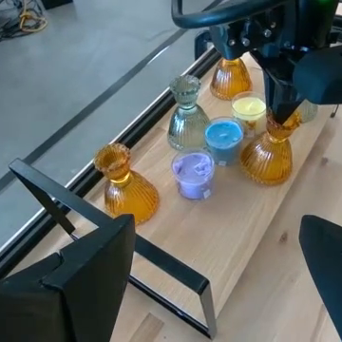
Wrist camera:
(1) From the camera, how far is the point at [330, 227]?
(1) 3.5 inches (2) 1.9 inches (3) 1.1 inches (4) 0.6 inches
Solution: (1) 3.5 inches
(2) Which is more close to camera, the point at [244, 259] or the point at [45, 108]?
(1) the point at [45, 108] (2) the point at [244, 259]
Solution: (2) the point at [244, 259]
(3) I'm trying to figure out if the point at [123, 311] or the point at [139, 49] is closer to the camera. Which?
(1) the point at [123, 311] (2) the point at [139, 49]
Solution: (1) the point at [123, 311]
